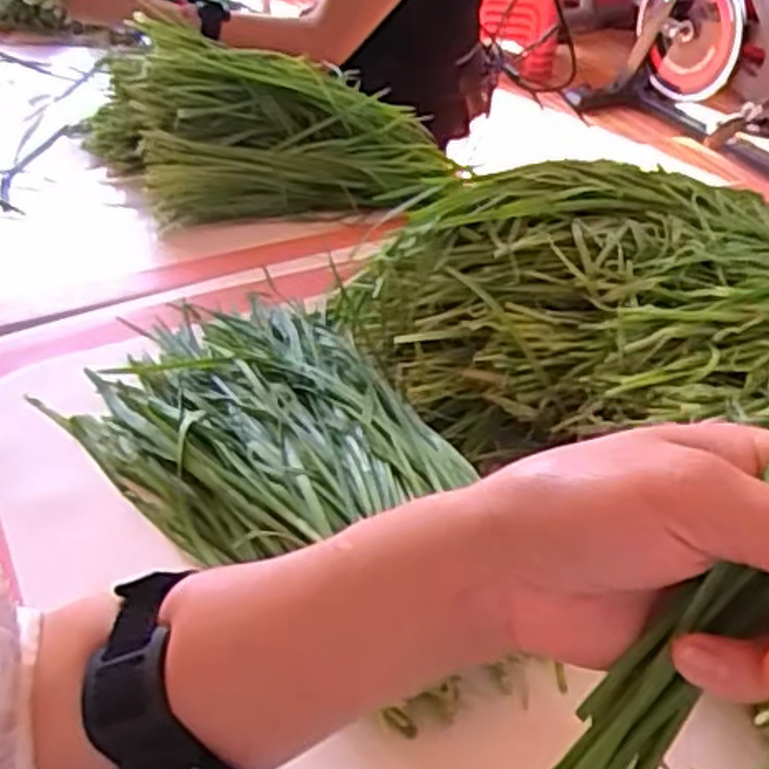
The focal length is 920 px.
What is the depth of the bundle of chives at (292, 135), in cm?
81.9
